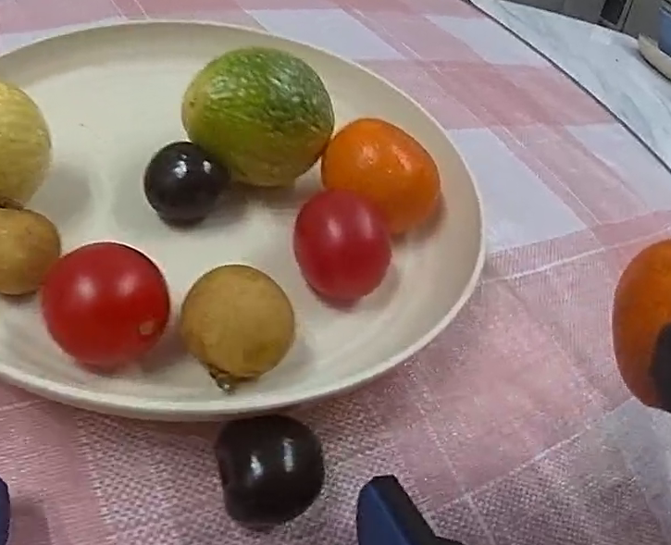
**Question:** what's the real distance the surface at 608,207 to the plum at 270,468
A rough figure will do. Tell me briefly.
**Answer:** Around 23 cm, point to point.

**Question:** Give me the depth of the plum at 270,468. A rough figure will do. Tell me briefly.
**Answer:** About 11 cm.

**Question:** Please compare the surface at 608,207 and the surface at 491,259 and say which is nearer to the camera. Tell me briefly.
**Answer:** It looks like the surface at 491,259 is nearer.

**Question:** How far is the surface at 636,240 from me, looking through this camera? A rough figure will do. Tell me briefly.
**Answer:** Somewhere near 26 cm.

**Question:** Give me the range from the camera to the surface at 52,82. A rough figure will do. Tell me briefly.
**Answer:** 21 cm or so.

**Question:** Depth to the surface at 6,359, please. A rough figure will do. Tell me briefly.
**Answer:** That's 12 cm.

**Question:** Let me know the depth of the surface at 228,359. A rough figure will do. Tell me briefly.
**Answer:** 13 cm or so.

